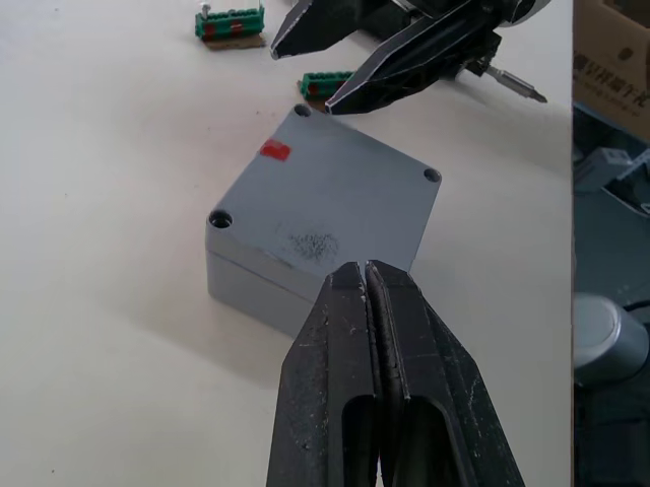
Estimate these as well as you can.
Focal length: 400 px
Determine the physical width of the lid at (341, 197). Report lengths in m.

0.071 meters

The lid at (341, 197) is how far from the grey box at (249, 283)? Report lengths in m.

0.049 meters

